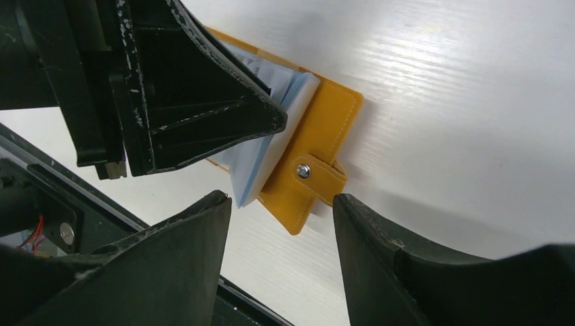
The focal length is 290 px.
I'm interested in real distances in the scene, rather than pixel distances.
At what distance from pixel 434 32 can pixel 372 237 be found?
0.146m

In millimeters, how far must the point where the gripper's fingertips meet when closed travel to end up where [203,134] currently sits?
51

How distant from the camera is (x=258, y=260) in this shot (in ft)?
0.840

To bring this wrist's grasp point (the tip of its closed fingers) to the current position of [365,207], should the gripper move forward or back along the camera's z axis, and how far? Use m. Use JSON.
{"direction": "back", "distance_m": 0.033}

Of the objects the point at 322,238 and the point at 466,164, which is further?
the point at 322,238

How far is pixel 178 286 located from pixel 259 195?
0.462ft

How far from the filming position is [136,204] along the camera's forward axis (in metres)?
0.319

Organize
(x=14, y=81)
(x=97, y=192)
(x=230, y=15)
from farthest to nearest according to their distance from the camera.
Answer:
(x=97, y=192) → (x=230, y=15) → (x=14, y=81)

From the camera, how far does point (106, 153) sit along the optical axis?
115mm

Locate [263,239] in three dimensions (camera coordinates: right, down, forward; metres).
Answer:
(-0.019, 0.066, 0.250)

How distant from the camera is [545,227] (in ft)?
0.536

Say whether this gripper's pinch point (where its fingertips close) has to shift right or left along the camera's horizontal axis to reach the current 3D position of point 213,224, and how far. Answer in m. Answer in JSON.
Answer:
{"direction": "left", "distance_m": 0.027}

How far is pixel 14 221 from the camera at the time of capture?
36.8 centimetres

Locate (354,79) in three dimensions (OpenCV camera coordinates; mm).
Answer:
(47, -55, 198)

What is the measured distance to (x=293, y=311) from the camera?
247 millimetres

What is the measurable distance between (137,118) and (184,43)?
0.036 metres

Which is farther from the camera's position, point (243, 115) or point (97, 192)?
point (97, 192)

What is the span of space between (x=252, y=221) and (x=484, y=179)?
0.564ft

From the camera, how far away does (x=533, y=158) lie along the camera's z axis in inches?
6.34

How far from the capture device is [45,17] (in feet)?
0.282

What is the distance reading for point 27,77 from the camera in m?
0.101

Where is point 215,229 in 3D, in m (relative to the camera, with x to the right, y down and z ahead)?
(-0.029, 0.029, 0.124)

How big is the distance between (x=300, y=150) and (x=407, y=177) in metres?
0.072

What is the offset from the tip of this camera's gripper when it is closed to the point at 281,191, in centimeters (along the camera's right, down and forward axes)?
(0.0, 0.3, 5.9)

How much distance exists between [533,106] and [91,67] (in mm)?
213

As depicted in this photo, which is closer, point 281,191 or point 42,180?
point 281,191

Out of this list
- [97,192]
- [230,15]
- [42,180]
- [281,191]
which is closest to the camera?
[281,191]
